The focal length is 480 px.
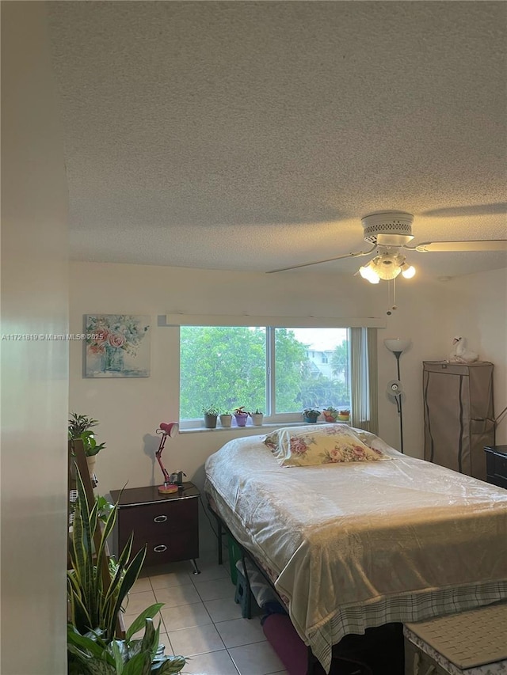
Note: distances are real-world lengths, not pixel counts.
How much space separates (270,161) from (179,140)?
1.09ft

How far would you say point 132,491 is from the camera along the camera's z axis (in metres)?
3.60

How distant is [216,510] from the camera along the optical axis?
3525mm

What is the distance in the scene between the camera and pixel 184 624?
2898 mm

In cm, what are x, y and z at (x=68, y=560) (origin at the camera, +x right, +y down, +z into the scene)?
(-65, 78, 170)

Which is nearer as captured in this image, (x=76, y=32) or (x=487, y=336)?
(x=76, y=32)

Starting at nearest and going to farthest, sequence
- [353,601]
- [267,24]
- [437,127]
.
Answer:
[267,24], [437,127], [353,601]

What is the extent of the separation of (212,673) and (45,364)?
240 centimetres

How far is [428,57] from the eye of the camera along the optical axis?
3.42ft

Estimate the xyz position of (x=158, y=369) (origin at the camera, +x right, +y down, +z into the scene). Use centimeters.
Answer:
(-74, 25, 379)

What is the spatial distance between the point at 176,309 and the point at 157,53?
2.88 meters

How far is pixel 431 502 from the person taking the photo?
248cm

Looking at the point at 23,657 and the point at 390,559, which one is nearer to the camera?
the point at 23,657

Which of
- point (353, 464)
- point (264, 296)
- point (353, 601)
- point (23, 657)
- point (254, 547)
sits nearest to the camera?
point (23, 657)

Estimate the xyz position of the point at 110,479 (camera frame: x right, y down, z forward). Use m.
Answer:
(-1.07, 1.07, 3.63)

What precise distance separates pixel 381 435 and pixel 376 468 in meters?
1.17

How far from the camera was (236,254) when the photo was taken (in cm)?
324

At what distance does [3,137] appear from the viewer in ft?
1.25

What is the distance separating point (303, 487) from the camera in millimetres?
2844

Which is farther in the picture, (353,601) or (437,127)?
(353,601)

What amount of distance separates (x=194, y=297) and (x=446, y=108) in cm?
282

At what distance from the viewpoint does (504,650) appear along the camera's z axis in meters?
1.82

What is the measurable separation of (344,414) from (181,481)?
154 cm
